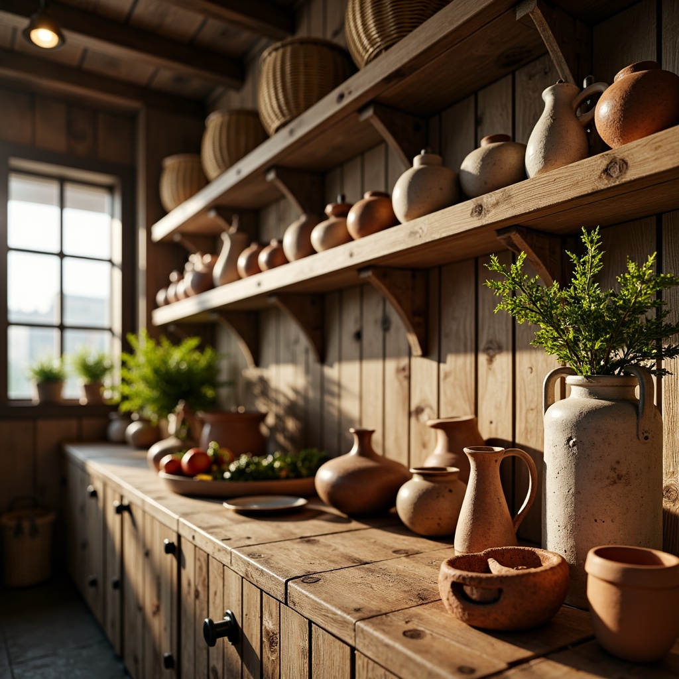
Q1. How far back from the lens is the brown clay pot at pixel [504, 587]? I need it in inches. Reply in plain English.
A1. The camera is separated from the brown clay pot at pixel [504, 587] by 60.1 inches.

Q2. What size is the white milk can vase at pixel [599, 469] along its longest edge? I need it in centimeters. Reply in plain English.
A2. The true length of the white milk can vase at pixel [599, 469], not its pixel size, is 40.4 centimeters.

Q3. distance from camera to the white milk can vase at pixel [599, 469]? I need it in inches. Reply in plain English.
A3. In this image, the depth of the white milk can vase at pixel [599, 469] is roughly 64.3 inches.

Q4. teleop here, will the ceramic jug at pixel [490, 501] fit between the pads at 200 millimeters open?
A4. yes

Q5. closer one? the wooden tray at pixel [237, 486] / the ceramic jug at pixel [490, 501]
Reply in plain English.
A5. Out of the wooden tray at pixel [237, 486] and the ceramic jug at pixel [490, 501], closest to the camera is the ceramic jug.

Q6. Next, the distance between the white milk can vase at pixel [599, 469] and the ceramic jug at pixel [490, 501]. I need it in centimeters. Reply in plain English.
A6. The vector from the white milk can vase at pixel [599, 469] to the ceramic jug at pixel [490, 501] has a length of 24.6 centimeters.

